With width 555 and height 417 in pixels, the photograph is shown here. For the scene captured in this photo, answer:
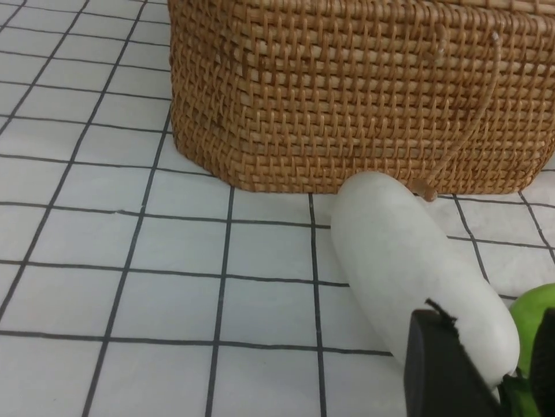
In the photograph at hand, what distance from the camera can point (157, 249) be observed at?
0.901 feet

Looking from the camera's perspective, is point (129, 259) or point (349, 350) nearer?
point (349, 350)

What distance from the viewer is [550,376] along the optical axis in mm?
109

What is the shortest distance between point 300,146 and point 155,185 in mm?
89

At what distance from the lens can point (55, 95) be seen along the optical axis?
1.181 feet

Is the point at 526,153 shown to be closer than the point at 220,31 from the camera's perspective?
No

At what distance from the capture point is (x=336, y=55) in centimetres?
26.1

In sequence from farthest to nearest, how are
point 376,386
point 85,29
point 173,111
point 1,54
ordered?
1. point 85,29
2. point 1,54
3. point 173,111
4. point 376,386

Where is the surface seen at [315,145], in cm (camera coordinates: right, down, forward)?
(2.2, -3.6, 29.6)

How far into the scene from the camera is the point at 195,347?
0.773 feet

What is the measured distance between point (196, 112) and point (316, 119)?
0.231ft

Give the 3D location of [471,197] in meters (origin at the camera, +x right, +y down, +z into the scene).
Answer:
(0.126, -0.007, 0.338)

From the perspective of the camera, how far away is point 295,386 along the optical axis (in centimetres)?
22.8

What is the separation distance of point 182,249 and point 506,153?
0.204m

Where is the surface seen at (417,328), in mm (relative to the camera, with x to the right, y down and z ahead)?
(28, 24, 103)

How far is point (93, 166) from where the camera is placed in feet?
1.031

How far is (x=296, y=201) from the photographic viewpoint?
0.314 meters

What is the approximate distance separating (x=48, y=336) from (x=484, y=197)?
0.267 meters

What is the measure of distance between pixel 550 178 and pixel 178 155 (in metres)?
0.256

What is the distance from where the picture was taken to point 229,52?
0.865 feet

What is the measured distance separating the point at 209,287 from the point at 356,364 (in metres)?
0.080

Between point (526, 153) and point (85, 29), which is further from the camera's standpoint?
point (85, 29)

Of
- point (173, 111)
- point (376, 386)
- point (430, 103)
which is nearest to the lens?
point (376, 386)
